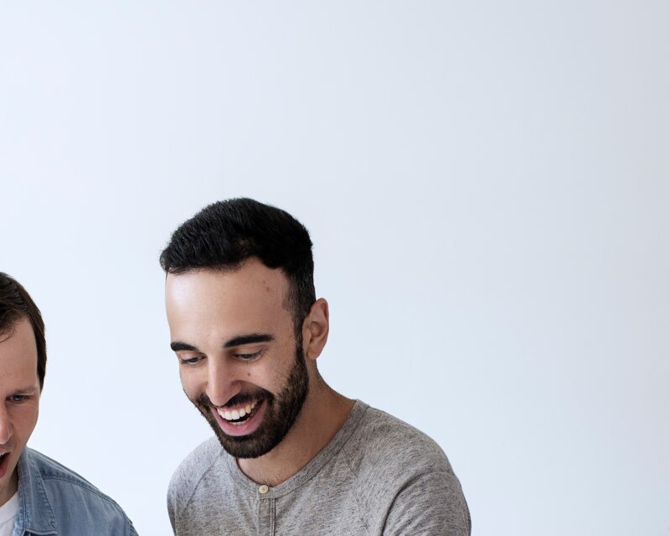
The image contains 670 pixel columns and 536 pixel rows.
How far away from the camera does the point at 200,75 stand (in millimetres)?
3293

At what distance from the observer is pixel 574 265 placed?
10.9ft

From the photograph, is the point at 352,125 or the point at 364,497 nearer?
the point at 364,497

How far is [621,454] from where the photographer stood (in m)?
3.29

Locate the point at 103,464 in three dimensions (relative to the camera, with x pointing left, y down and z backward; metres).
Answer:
(0.56, 0.48, -3.17)

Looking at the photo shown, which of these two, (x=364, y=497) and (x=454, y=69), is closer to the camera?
(x=364, y=497)

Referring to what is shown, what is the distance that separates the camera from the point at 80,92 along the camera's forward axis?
326 centimetres

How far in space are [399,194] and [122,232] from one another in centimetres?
69

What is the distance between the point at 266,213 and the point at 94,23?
1913mm

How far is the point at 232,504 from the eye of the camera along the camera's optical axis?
1565 mm

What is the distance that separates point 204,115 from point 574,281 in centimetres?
100

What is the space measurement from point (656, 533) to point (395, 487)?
6.53 ft

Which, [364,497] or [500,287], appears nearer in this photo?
[364,497]

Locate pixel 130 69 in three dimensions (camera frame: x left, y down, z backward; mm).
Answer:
(506, -486, -3278)

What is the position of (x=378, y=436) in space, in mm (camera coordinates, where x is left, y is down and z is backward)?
(-50, 198, -1548)

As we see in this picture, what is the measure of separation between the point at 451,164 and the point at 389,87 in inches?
9.6

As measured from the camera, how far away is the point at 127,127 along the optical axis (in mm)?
3261

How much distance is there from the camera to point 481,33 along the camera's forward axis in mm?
3367

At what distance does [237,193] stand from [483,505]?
0.97 m

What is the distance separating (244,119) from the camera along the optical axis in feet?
10.8

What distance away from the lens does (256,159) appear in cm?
328
